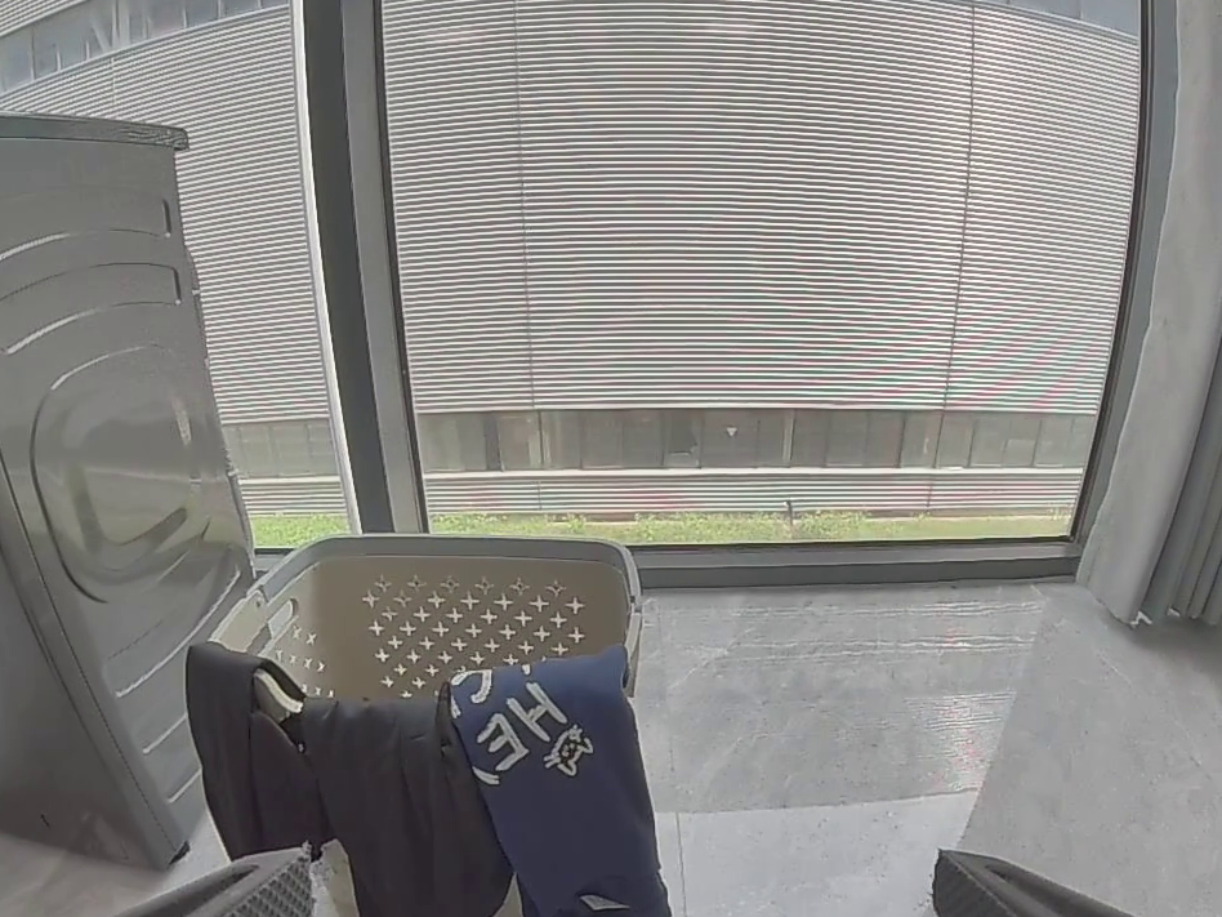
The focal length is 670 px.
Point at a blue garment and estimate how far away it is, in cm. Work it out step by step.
Pixel: (547, 739)
Opposite edges: (492, 820), (648, 792)
Size in pixels = sqrt((648 - 492)^2 + (820 - 792)^2) = 158 px
True size ≈ 12.0 cm
Distance from the camera = focal length * true size / size in pixels = 670 * 12.0 / 158 = 50.9 cm
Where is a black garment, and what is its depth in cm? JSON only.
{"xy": [401, 801], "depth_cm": 48.9}
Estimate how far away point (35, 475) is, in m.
0.507
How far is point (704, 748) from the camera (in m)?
0.901
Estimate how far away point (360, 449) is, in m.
1.105
